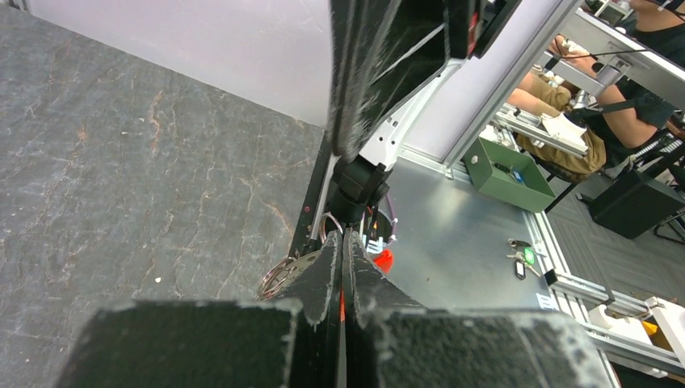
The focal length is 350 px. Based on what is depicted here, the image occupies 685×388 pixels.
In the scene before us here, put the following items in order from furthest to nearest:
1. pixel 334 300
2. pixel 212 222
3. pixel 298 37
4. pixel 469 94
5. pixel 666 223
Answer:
pixel 666 223, pixel 469 94, pixel 298 37, pixel 212 222, pixel 334 300

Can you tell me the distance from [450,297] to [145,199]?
516 mm

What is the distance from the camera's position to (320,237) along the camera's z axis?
23.09 inches

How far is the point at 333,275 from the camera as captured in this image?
9.7 cm

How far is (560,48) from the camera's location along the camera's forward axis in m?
0.833

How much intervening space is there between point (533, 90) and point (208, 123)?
4.437 feet

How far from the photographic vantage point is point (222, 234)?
523mm

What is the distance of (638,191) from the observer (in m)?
2.654

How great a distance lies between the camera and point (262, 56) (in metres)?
0.761

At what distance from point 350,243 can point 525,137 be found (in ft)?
4.503

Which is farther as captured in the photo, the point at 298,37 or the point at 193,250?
the point at 298,37

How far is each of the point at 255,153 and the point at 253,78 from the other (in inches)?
8.91

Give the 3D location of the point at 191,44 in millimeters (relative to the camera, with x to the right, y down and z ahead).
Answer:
(-344, -330, 759)

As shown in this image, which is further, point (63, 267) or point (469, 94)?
point (469, 94)

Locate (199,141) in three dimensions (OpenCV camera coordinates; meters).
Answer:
(-0.273, -0.099, 0.637)

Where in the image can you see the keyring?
(277,279)

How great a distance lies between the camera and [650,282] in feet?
8.311

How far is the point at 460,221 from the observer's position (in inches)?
30.26
